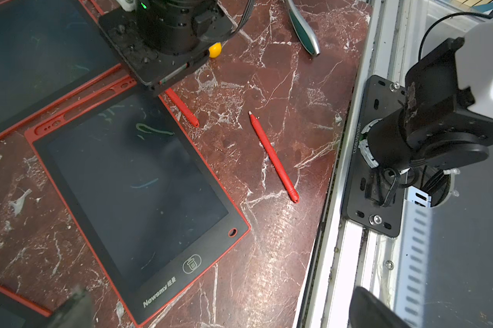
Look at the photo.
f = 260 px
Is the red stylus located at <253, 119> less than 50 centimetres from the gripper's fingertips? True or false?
True

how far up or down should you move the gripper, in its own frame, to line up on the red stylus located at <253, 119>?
Down 2.6 centimetres

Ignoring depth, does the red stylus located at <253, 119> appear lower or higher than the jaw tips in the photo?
Higher

